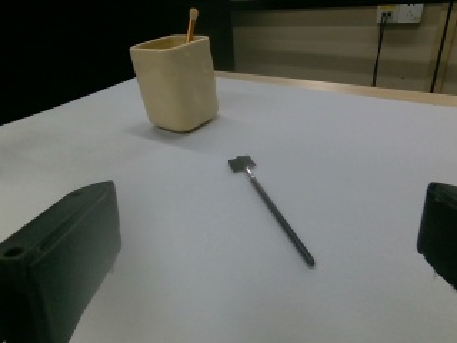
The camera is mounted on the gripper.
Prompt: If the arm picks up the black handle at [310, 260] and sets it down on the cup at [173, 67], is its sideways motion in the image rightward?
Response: no

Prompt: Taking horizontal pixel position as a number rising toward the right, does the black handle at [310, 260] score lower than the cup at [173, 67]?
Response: no

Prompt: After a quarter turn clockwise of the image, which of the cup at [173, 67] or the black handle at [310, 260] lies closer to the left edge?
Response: the black handle

